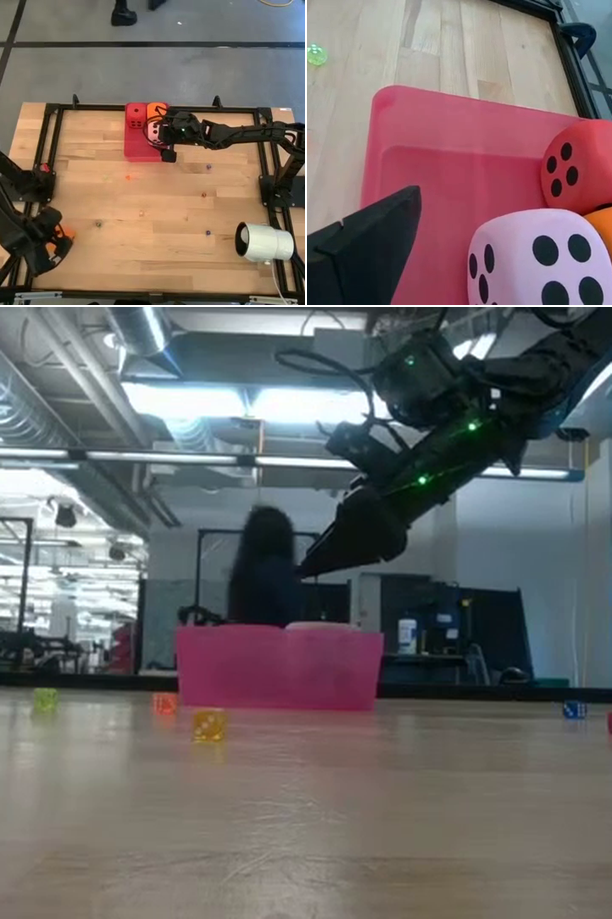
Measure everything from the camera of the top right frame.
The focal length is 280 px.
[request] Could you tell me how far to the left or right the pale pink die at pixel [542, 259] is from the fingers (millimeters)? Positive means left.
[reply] -16
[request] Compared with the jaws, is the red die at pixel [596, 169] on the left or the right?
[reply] right
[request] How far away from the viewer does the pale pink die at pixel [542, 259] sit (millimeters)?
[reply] 161
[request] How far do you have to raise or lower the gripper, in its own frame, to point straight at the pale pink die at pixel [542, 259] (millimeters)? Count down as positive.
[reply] 60
